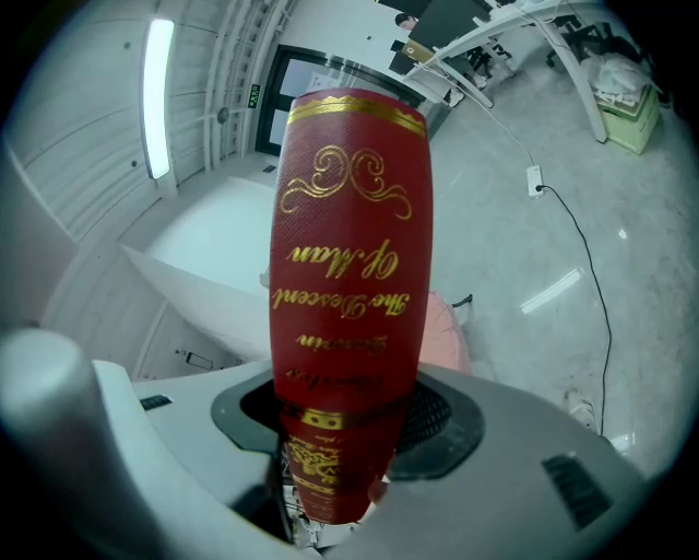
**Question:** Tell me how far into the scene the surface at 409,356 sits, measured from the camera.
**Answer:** From the viewpoint of this photo, the surface at 409,356 is 0.07 m away.

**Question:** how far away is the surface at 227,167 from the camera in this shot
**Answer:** Along the camera's viewing axis, the surface at 227,167 is 1.87 m out.

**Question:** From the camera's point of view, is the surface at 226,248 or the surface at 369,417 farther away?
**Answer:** Of the surface at 369,417 and the surface at 226,248, the more distant from the viewpoint is the surface at 226,248.

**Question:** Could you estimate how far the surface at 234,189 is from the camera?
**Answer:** The distance from the camera to the surface at 234,189 is 1.92 m.

